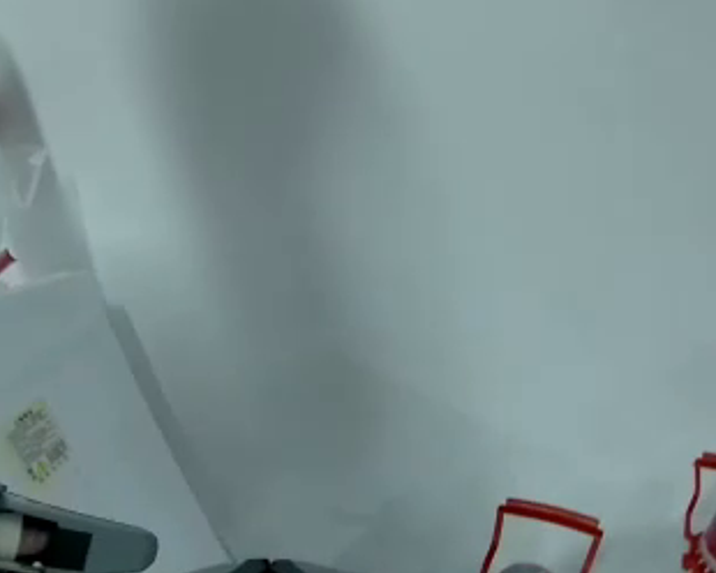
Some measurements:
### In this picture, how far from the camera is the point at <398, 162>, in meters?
0.338m

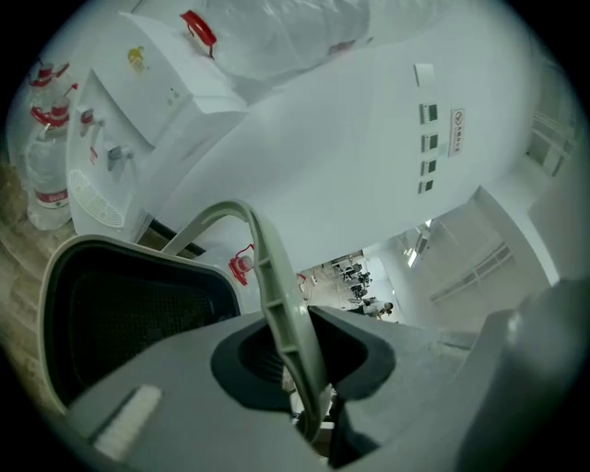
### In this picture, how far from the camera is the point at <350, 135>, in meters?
0.393m

